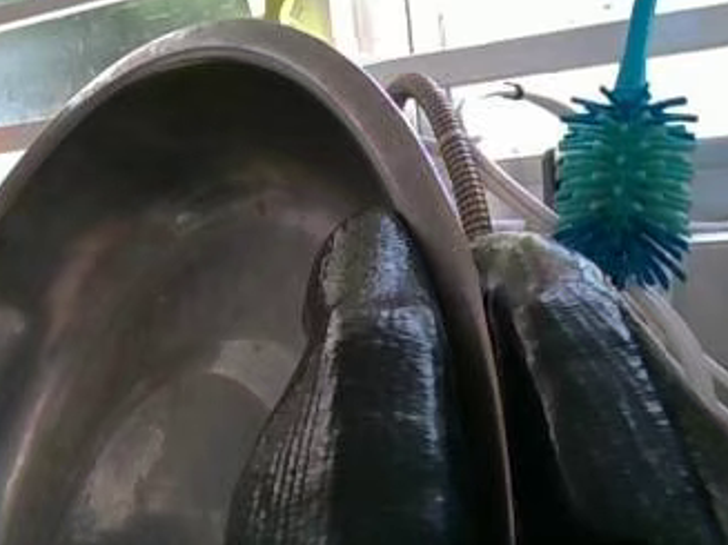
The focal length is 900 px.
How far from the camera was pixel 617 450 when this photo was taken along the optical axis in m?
0.061

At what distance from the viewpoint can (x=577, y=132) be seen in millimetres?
347

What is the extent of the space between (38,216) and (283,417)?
14.6 cm

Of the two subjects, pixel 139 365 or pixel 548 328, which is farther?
pixel 139 365

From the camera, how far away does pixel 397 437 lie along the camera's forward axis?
0.061 m

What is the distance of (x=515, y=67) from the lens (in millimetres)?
562

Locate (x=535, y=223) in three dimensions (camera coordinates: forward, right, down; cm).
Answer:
(38.1, 7.4, -2.1)

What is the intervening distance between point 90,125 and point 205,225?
3.0cm

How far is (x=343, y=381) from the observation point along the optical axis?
0.065 meters

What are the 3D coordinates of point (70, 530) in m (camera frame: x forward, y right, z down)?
(0.201, -0.066, 0.058)

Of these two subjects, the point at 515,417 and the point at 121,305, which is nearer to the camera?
the point at 515,417

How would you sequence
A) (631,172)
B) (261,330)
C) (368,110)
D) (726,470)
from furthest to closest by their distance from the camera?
(631,172), (261,330), (368,110), (726,470)

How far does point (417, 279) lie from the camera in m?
0.081

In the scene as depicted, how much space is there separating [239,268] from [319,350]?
0.358ft

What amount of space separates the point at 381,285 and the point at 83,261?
139mm

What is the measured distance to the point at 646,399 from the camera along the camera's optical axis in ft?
0.213

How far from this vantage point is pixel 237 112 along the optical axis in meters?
0.158

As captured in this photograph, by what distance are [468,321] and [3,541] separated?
16.6 centimetres

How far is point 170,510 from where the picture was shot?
18.3cm

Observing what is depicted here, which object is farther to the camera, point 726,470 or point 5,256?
point 5,256

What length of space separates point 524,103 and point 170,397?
0.392 m

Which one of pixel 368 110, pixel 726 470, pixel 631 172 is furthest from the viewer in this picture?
pixel 631 172

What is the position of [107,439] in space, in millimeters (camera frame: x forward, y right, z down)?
(201, -57, 38)
